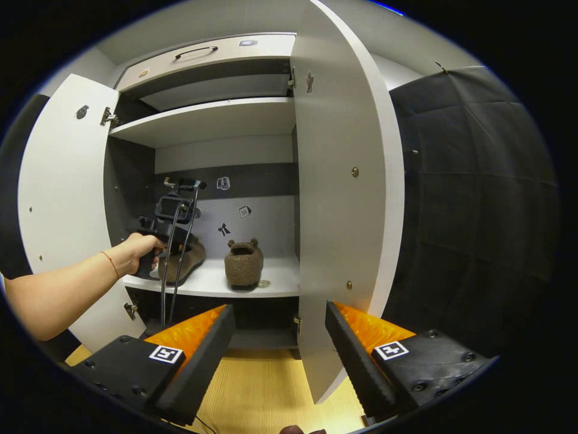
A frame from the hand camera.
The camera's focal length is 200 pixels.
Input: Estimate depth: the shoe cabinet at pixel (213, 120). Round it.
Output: roughly 41 cm
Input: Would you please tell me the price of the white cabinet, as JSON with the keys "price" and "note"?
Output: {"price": null, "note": "The price can't be told from the photo."}
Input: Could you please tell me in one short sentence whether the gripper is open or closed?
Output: The gripper is open.
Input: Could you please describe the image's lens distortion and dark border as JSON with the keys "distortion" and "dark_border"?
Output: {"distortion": "strong fisheye curvature", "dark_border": true}
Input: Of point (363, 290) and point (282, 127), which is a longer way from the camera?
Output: point (282, 127)
